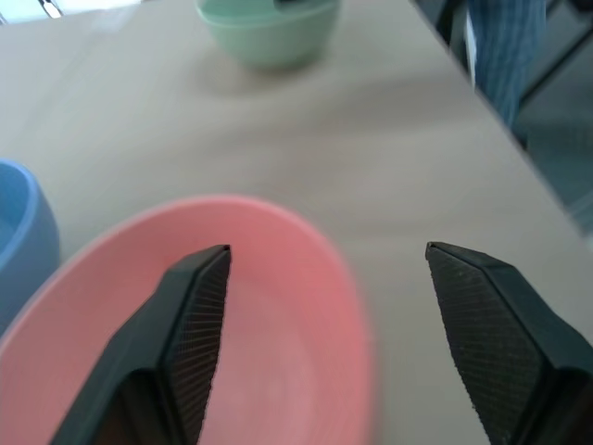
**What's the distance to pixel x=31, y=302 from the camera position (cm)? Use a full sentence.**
The z-distance from the camera to pixel x=31, y=302 is 16.2 cm.

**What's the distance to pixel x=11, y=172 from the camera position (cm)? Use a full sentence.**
The z-distance from the camera to pixel x=11, y=172 is 22.3 cm.

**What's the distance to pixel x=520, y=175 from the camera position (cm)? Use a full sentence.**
The z-distance from the camera to pixel x=520, y=175 is 21.9 cm.

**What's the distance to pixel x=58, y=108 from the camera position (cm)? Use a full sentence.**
The z-distance from the camera to pixel x=58, y=108 is 37.4 cm.

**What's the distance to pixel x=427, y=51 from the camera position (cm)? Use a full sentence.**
The z-distance from the camera to pixel x=427, y=51 is 32.0 cm.

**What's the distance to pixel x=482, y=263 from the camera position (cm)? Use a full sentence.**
The z-distance from the camera to pixel x=482, y=263 is 7.8 cm.

